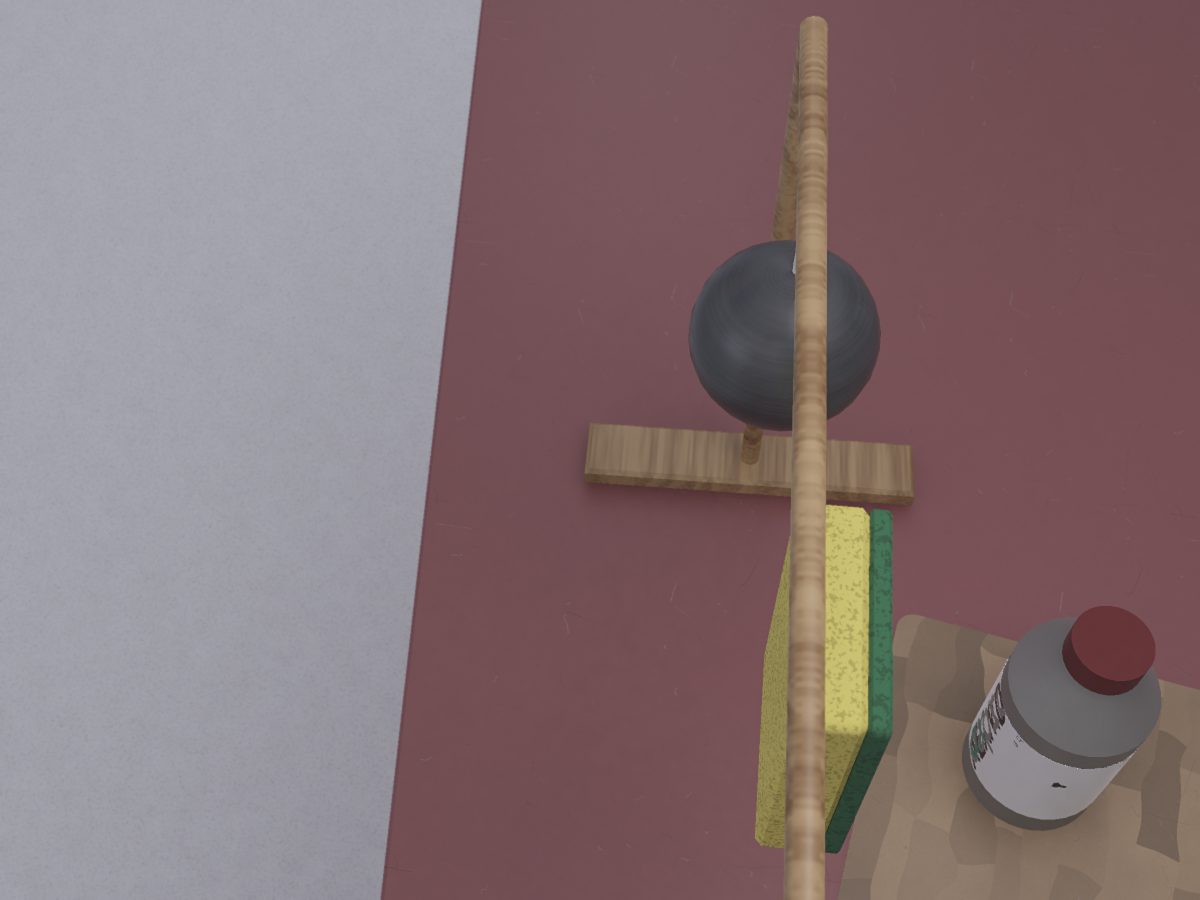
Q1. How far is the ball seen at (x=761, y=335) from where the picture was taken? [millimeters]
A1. 464 mm

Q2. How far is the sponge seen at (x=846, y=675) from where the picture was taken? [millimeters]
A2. 356 mm

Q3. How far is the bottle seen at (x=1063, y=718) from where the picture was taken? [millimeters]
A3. 528 mm

